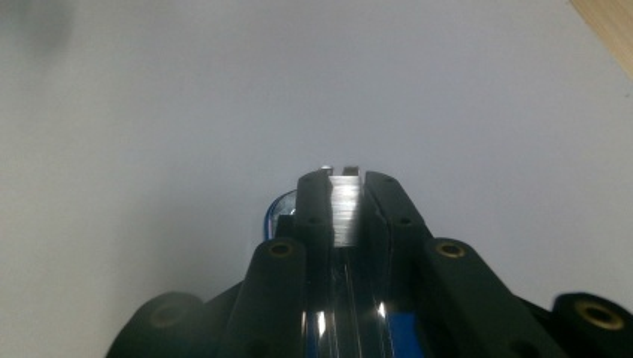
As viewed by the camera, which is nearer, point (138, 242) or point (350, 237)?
point (350, 237)

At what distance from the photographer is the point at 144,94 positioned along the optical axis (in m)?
0.180

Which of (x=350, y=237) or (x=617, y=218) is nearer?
(x=350, y=237)

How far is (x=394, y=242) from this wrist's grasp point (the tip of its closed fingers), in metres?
0.042

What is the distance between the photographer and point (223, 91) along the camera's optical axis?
0.183 metres

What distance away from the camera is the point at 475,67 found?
202 millimetres

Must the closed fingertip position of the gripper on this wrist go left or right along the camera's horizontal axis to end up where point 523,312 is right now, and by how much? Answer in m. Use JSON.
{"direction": "right", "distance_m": 0.024}

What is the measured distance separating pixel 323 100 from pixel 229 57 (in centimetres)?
6.5

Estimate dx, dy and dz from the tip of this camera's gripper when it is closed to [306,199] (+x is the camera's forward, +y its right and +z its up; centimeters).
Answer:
(-2.6, -1.1, 0.1)

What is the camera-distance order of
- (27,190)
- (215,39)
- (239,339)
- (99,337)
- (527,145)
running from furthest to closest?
1. (215,39)
2. (527,145)
3. (27,190)
4. (99,337)
5. (239,339)

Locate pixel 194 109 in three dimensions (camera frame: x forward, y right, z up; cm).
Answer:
(17.6, -6.6, 3.7)

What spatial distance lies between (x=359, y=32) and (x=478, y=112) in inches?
3.60

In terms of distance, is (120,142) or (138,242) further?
(120,142)

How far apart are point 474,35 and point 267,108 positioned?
15.0 centimetres

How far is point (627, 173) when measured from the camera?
170 millimetres

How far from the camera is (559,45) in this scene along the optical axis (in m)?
0.215

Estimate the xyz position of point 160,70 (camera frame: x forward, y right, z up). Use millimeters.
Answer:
(189, -91, 63)

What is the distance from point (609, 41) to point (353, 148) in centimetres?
24.1

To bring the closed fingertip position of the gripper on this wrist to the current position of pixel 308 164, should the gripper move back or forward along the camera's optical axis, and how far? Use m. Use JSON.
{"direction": "forward", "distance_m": 0.051}

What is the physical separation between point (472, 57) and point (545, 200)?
0.101 metres

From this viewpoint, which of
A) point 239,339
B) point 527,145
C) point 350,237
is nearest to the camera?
point 239,339

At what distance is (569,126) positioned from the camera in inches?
7.22

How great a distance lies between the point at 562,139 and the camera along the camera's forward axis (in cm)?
17.9

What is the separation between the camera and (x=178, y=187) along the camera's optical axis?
6.07 inches

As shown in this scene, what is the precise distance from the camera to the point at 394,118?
0.590ft

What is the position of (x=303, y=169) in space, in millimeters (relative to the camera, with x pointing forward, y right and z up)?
(162, -6, 5)

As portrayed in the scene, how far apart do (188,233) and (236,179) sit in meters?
0.033
